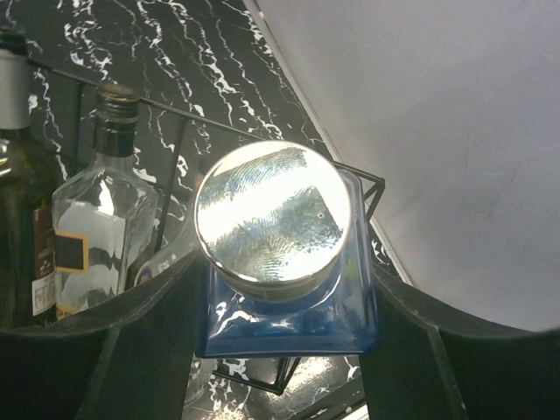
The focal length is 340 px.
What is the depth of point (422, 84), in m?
0.34
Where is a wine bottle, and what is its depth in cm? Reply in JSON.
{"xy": [106, 207], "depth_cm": 26.5}
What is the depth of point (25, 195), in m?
0.28
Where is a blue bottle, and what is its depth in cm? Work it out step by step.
Position in the image: (318, 314)
Edge pixels: (286, 142), (286, 356)
Size in pixels = 356 - 142 = 214 px
Real size ~ 6.9 cm
Distance = focal length * real size / size in pixels = 340 * 6.9 / 214 = 11.0 cm
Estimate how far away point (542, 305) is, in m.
0.31
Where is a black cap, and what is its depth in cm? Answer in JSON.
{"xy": [18, 39], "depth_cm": 24.0}
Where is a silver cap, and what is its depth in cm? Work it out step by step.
Position in the image: (273, 213)
Edge pixels: (202, 184), (340, 253)
Size in pixels = sqrt((340 - 202)**2 + (253 - 184)**2) = 154 px
Real size ~ 4.6 cm
Distance = focal length * real size / size in pixels = 340 * 4.6 / 154 = 10.2 cm
